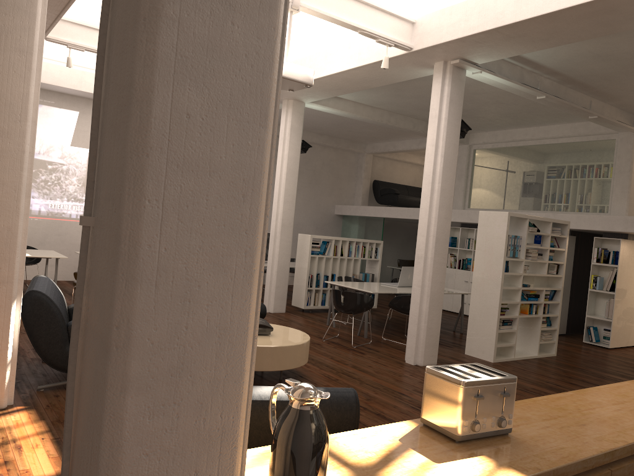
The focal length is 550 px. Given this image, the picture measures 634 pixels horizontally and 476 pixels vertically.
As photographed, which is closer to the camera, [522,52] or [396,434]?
[396,434]

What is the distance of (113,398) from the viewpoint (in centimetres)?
139

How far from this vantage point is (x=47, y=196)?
14.6 metres

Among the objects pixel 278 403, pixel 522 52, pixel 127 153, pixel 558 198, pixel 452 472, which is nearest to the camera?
pixel 127 153

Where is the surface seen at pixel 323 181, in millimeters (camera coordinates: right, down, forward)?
(234, -2037, 19738)

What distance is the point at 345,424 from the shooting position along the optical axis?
328 centimetres

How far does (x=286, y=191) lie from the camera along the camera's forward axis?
1284 centimetres

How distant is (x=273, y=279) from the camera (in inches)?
506

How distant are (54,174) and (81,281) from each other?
14.6 metres

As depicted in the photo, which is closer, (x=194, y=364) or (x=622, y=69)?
(x=194, y=364)

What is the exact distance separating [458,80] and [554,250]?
4.12 meters

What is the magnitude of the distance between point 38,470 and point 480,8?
7409mm

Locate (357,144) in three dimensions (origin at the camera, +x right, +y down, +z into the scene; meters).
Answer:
(1.48, -3.43, 20.09)

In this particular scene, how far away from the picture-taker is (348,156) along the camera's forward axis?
20323 mm

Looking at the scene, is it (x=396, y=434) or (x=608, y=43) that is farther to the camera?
(x=608, y=43)

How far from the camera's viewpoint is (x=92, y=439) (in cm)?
146

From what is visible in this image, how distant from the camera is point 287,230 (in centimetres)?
1294

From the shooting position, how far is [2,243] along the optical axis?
5377mm

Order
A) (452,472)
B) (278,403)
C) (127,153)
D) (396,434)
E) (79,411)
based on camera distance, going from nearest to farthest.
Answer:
(127,153), (79,411), (452,472), (396,434), (278,403)

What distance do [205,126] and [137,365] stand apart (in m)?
0.64

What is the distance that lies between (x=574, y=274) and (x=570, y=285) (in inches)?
12.7

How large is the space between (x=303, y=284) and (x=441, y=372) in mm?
10698

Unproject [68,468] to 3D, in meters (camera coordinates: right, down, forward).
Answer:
(-0.73, 0.68, 1.61)
